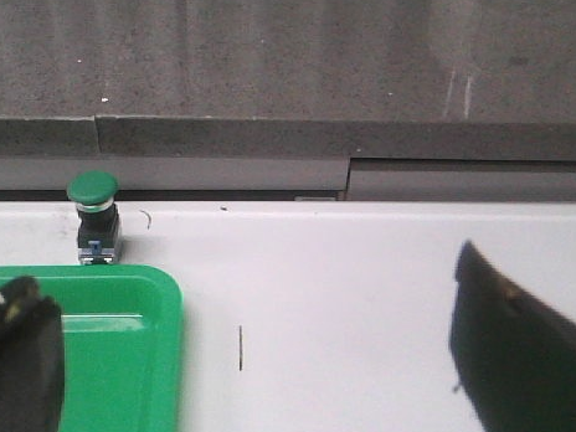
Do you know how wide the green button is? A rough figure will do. 4 centimetres
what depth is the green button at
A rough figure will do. 47 centimetres
